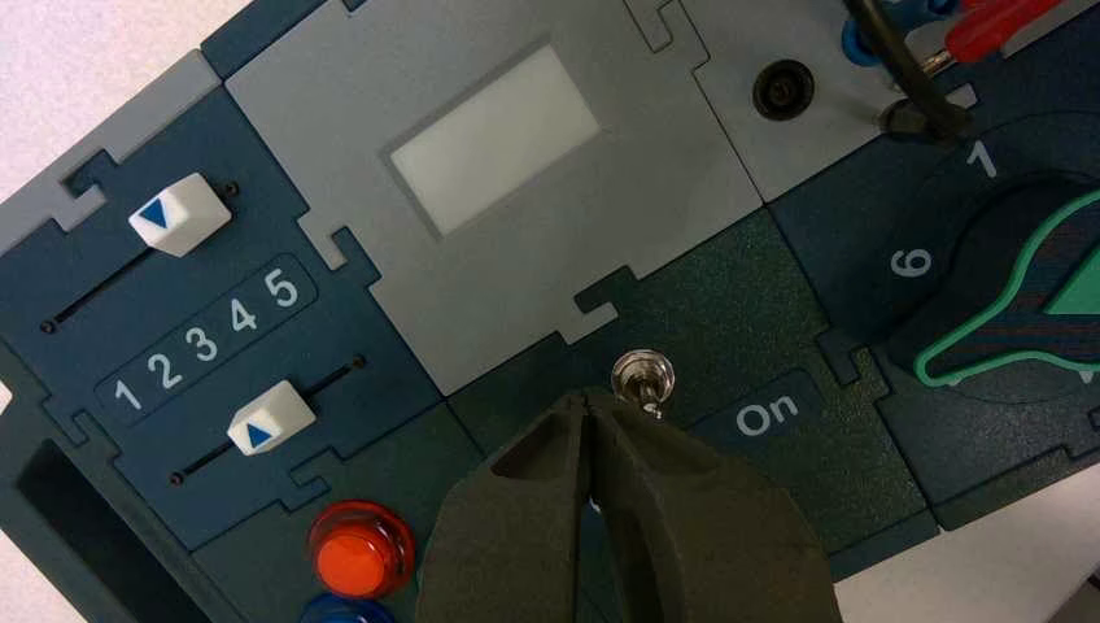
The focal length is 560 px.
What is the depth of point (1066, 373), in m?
0.146
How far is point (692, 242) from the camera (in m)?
0.143
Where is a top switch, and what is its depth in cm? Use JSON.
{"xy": [644, 377], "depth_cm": 15.1}
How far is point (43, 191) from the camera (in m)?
0.149
